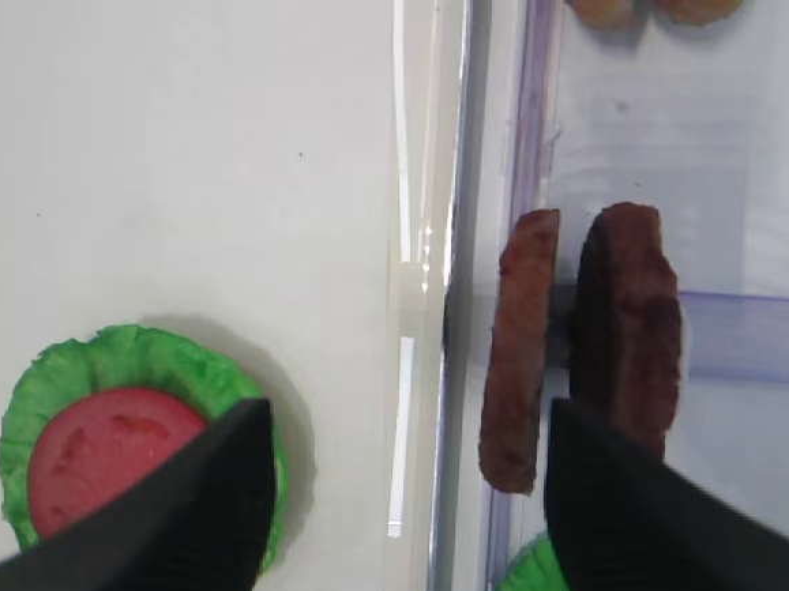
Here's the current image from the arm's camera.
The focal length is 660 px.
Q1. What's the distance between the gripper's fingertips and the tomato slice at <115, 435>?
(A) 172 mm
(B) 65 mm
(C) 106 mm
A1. A

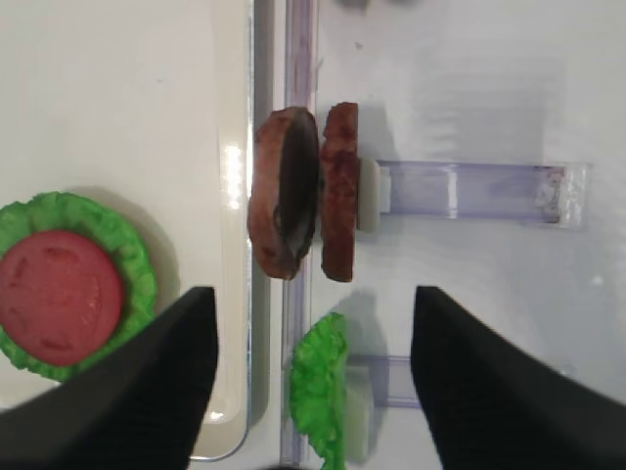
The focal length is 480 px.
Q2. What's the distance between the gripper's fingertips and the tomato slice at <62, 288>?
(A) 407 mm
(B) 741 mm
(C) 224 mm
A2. C

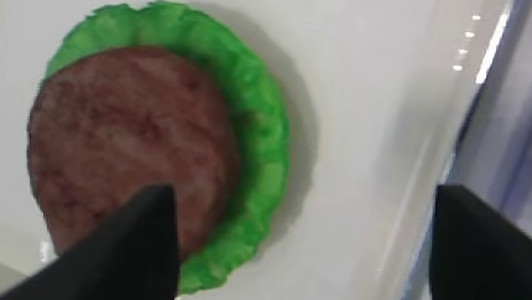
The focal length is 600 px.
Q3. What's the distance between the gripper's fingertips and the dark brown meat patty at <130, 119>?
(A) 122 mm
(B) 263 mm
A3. A

